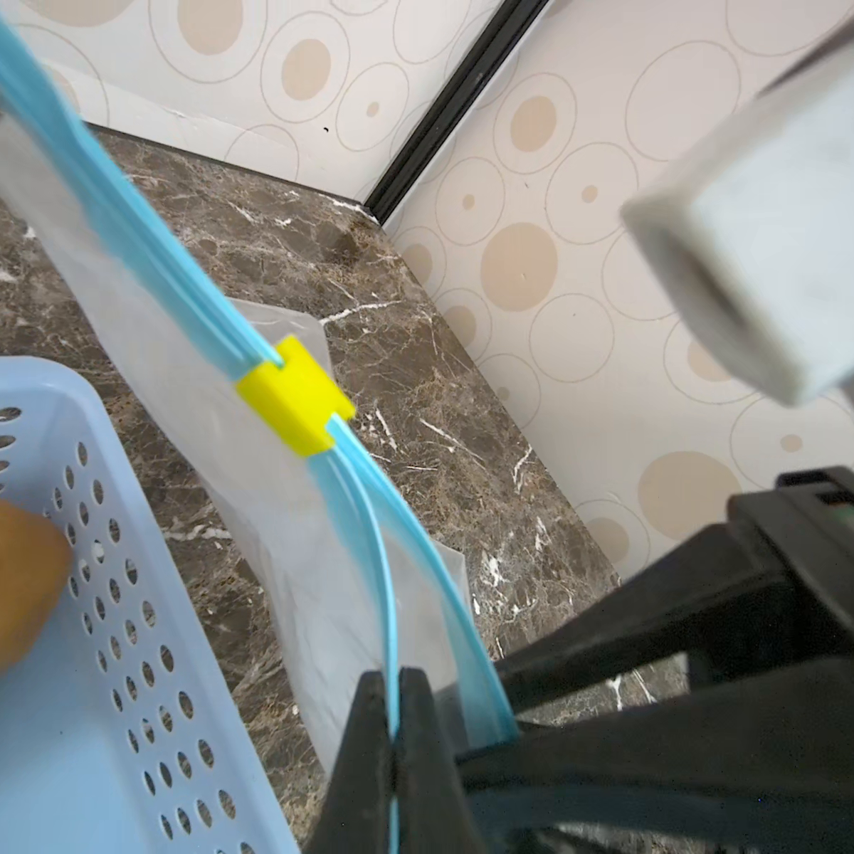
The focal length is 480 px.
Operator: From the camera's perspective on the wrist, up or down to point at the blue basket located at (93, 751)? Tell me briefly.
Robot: Down in the wrist-cam view.
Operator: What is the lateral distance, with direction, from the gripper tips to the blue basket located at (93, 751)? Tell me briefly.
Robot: About 11.1 centimetres to the left.
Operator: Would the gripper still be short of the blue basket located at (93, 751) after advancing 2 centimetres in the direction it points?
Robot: yes
